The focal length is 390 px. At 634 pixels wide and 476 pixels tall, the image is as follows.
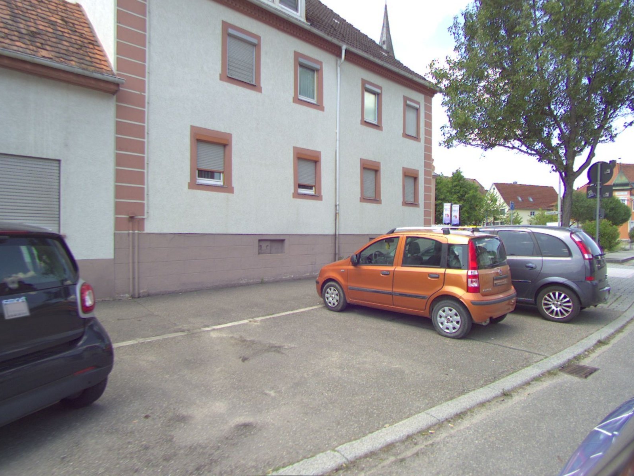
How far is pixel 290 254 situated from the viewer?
36.9 feet

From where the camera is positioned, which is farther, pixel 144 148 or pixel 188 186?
pixel 188 186

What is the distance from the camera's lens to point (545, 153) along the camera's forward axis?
397 inches

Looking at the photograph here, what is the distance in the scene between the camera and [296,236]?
1148cm

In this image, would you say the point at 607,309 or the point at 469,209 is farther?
the point at 469,209

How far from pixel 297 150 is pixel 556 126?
6.48 m

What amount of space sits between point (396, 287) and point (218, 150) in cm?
572

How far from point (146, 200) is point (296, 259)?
15.1ft

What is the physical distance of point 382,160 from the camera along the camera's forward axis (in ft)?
47.4

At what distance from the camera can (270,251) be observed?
10.9 m

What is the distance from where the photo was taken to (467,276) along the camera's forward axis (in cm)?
571

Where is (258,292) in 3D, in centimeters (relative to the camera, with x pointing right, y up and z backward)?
(-134, -120, -896)

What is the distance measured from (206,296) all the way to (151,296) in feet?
3.85

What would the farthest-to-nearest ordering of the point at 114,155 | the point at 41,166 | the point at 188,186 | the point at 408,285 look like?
1. the point at 188,186
2. the point at 114,155
3. the point at 41,166
4. the point at 408,285

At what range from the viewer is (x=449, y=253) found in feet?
23.0

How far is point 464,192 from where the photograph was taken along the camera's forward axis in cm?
6979

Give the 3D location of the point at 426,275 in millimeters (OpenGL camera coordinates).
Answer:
(1644, -537, -6077)

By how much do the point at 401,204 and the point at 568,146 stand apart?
6.26m

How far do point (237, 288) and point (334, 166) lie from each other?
522 centimetres

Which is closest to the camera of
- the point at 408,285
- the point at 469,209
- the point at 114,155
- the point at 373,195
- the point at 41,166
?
the point at 408,285

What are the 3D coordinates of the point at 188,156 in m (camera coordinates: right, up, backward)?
(-3.02, 1.83, -9.02)

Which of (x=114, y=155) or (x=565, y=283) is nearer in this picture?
(x=565, y=283)

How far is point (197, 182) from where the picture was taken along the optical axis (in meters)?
9.16
